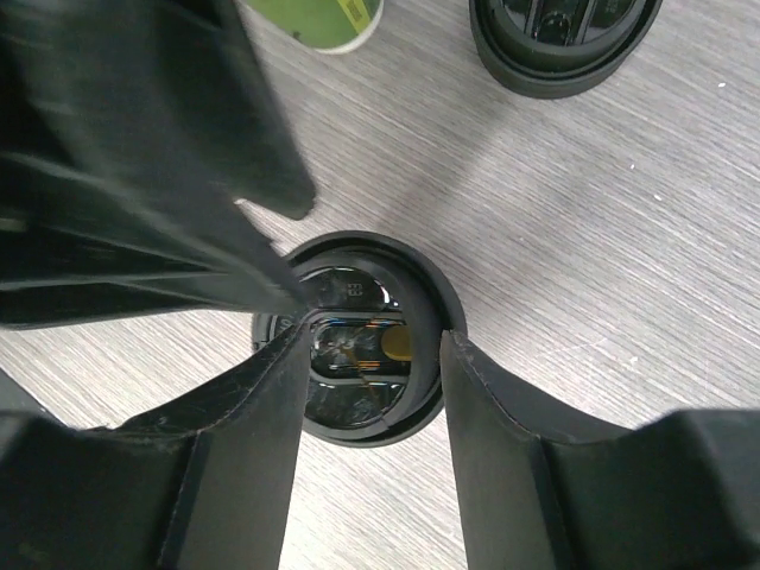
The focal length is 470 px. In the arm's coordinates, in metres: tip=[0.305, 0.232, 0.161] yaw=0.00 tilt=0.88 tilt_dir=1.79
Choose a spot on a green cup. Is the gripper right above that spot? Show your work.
Green cup: pixel (334, 26)
Where the gripper would land: (389, 332)
Error right in the picture ~ -0.050 m
Error up in the picture ~ 0.155 m
Picture right, in the arm's axes = (cos(yaw), sin(yaw)) = (cos(0.00), sin(0.00)) = (1.000, 0.000)
Picture up, in the arm's axes = (-sin(yaw), cos(yaw)) = (0.000, 1.000)
Move = error right * picture right + error up * picture up = -0.050 * (1.000, 0.000) + 0.155 * (0.000, 1.000) = (-0.050, 0.155) m
New position = tip + move = (0.305, 0.232) + (-0.050, 0.155) = (0.255, 0.387) m
Length of the move = sqrt((-0.050)**2 + 0.155**2) = 0.163 m
Lined up (within 0.02 m)? 0.163 >= 0.02, so no
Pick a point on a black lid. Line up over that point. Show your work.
Black lid: pixel (544, 48)
Where the gripper would land: (389, 332)
Error right in the picture ~ 0.058 m
Error up in the picture ~ 0.125 m
Picture right, in the arm's axes = (cos(yaw), sin(yaw)) = (cos(0.00), sin(0.00)) = (1.000, 0.000)
Picture up, in the arm's axes = (-sin(yaw), cos(yaw)) = (0.000, 1.000)
Move = error right * picture right + error up * picture up = 0.058 * (1.000, 0.000) + 0.125 * (0.000, 1.000) = (0.058, 0.125) m
New position = tip + move = (0.305, 0.232) + (0.058, 0.125) = (0.363, 0.357) m
Length of the move = sqrt(0.058**2 + 0.125**2) = 0.138 m
Lined up before moving (within 0.02 m)? 0.138 >= 0.02, so no
